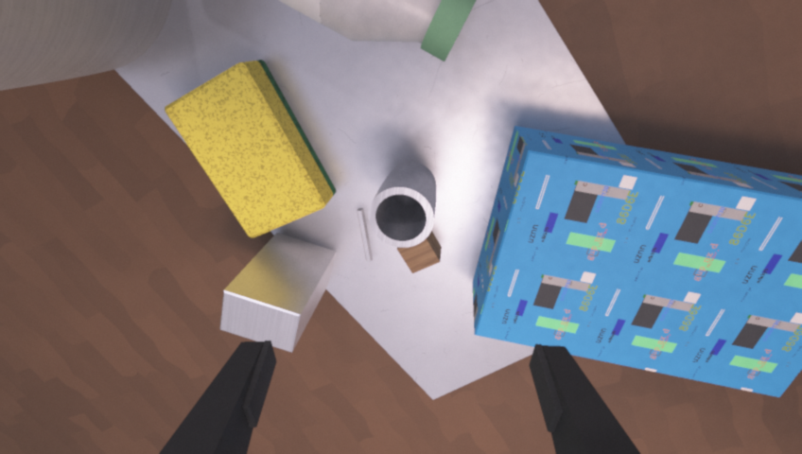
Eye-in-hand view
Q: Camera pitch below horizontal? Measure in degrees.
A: 63 degrees
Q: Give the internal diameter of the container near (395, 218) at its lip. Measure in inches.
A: 1.0 inches
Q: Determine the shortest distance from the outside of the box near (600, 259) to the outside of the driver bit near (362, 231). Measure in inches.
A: 2.7 inches
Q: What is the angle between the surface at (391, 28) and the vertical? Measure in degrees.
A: 40 degrees
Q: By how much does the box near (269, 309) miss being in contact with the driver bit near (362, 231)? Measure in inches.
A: 0.8 inches
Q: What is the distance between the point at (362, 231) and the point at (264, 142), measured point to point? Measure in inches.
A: 3.2 inches
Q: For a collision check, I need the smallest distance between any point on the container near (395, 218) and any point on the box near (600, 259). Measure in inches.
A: 1.4 inches
